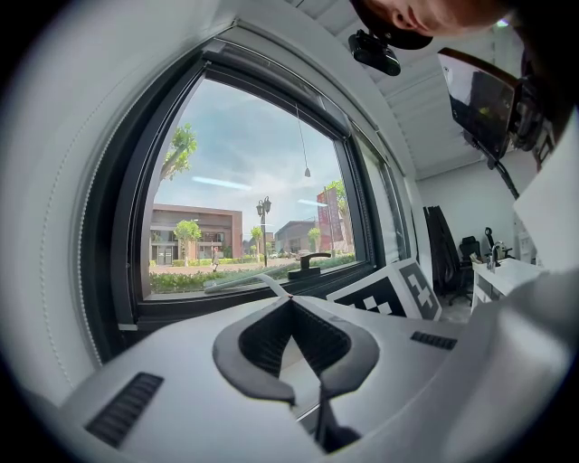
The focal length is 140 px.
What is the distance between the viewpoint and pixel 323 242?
54.2 centimetres

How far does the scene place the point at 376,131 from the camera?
1296mm

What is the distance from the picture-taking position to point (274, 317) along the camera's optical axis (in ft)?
0.266

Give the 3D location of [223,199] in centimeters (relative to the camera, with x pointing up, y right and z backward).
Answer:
(8.3, -17.7, -33.8)

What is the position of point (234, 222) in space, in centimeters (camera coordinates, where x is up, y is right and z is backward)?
(2.0, -14.6, -34.9)

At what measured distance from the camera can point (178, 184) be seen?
0.271 m

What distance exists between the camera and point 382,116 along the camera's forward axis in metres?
1.145

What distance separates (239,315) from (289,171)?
1.661 ft

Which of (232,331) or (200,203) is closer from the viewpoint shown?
(232,331)

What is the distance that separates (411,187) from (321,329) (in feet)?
11.092

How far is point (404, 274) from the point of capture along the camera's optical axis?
0.082 m

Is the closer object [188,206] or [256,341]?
[256,341]

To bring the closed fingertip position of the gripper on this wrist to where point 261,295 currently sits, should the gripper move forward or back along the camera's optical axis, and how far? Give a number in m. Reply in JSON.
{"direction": "forward", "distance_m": 0.157}

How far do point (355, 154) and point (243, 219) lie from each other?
731 mm

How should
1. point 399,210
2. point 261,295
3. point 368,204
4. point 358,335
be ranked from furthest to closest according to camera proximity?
point 399,210
point 368,204
point 261,295
point 358,335

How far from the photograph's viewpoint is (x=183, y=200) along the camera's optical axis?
10.88 inches

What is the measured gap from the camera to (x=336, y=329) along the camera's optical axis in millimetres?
61

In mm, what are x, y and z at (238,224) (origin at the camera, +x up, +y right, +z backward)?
(15, -137, -354)

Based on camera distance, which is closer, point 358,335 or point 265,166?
point 358,335

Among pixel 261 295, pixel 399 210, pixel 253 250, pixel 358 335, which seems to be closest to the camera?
pixel 358 335

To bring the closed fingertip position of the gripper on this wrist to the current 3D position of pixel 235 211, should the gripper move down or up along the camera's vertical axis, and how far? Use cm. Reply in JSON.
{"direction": "up", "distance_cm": 10.6}

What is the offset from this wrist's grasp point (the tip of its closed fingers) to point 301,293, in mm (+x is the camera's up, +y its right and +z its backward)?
(-100, 22, -204)

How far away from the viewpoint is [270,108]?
1.584 feet

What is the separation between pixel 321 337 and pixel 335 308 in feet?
0.067

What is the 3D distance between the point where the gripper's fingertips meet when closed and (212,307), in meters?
0.197

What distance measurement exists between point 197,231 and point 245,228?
0.405 ft

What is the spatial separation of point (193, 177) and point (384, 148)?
2156 mm
